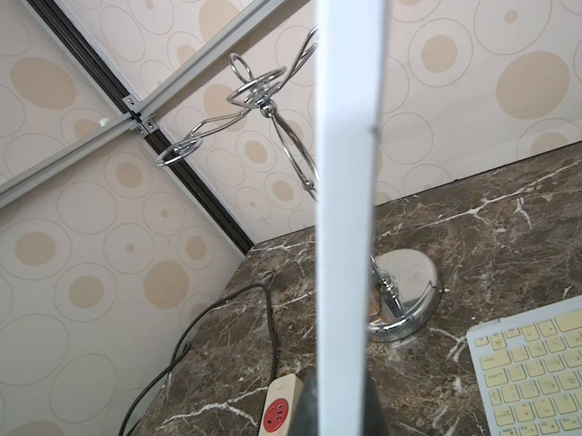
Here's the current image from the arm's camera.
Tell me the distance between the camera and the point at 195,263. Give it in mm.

The point at 195,263 is at a depth of 896 millimeters.

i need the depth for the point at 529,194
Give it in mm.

Relative to the camera, the point at 529,194 sits at a depth of 452 millimeters.

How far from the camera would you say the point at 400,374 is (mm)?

Measured from the camera, the point at 400,374 is 392 millimeters away.

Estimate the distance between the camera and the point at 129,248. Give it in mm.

The estimated depth of the point at 129,248 from the camera is 790 millimeters.

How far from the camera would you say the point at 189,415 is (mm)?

From where the picture was taken, the point at 189,415 is about 589 millimeters away.

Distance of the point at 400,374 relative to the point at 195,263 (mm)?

The point at 195,263 and the point at 400,374 sit about 626 millimeters from each other.

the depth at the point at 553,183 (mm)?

The camera sees the point at 553,183 at a depth of 438 millimeters.

